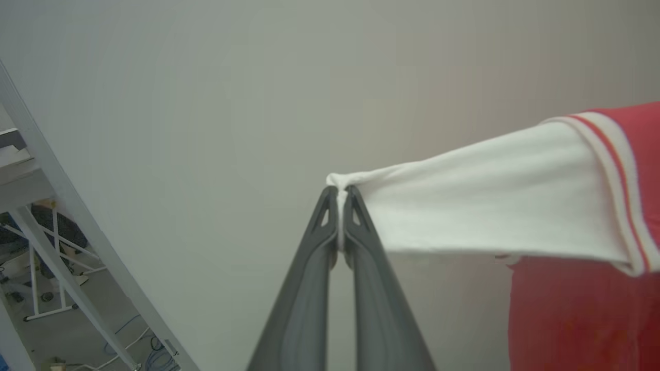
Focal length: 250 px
How far off is the spot at pixel (579, 37) from whoever took this picture?
Answer: The spot at pixel (579, 37) appears at a camera distance of 0.226 metres.
How far off is the spot at pixel (150, 156) from whoever took this picture?
Answer: The spot at pixel (150, 156) appears at a camera distance of 0.300 metres.
How far off is the spot at pixel (330, 35) from whoever took this picture?
Answer: The spot at pixel (330, 35) appears at a camera distance of 0.229 metres.
How far off is the spot at pixel (245, 68) from whoever took this picture?
Answer: The spot at pixel (245, 68) appears at a camera distance of 0.247 metres.
How far off is the spot at pixel (600, 74) from whoever took this picture?
Answer: The spot at pixel (600, 74) appears at a camera distance of 0.236 metres.
